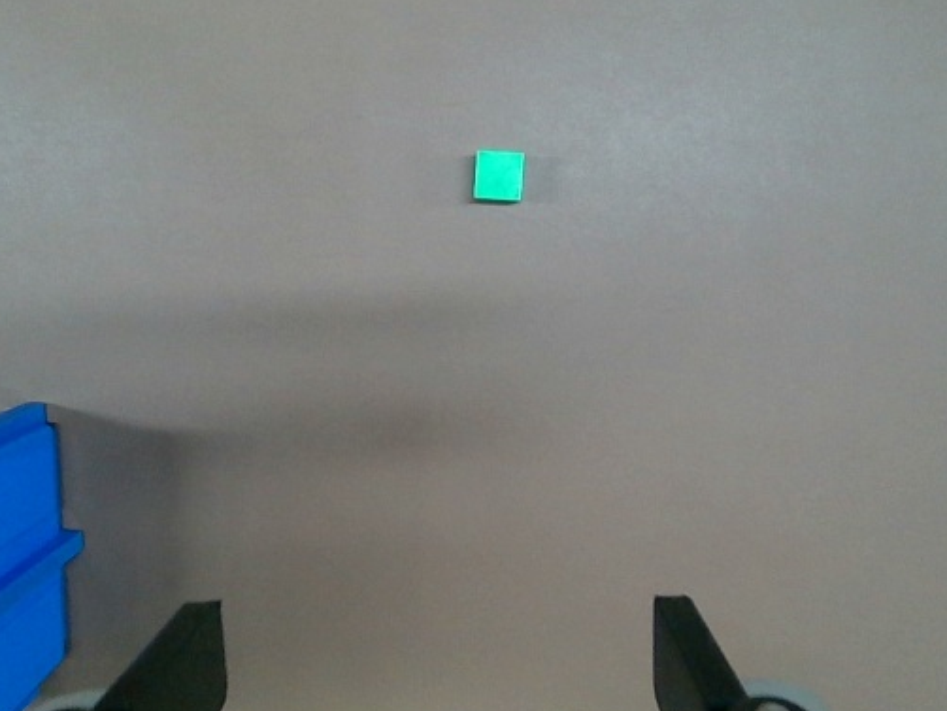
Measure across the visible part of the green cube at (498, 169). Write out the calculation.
Physical size: about 3.6 cm
Opposite edges: (498, 151), (498, 200)
Apparent size = 200 - 151 = 49 px
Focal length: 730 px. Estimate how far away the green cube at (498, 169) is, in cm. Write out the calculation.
Distance = focal length * physical size / apparent size = 730 * 3.6 / 49 = 53.6 cm
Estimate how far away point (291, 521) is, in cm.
62.9
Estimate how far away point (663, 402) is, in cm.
59.2
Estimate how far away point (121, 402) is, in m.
0.617
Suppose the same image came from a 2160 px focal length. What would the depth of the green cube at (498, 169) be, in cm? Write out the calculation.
Distance = focal length * physical size / apparent size = 2160 * 3.6 / 49 = 158.7 cm
